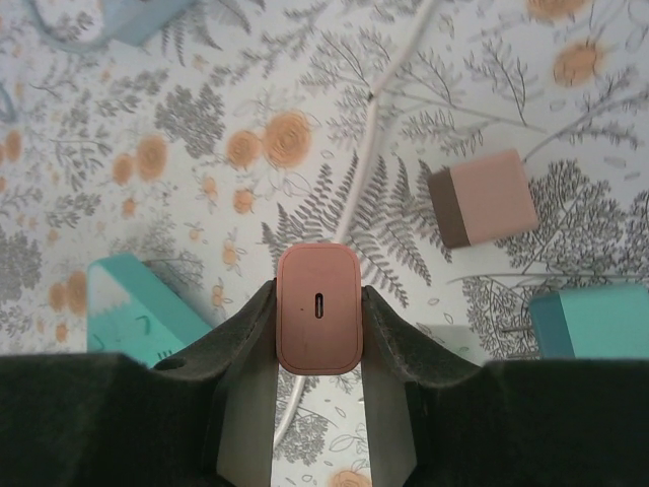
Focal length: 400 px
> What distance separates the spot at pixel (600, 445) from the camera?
approximately 3.0 centimetres
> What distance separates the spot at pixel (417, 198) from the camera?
approximately 23.5 centimetres
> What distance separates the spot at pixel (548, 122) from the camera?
approximately 20.2 centimetres
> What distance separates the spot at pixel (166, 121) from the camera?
approximately 34.4 centimetres
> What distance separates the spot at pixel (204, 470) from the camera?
approximately 6.5 centimetres
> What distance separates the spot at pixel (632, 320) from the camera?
approximately 16.3 centimetres
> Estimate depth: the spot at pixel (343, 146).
approximately 25.9 centimetres
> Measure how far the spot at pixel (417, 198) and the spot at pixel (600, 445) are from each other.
approximately 21.2 centimetres
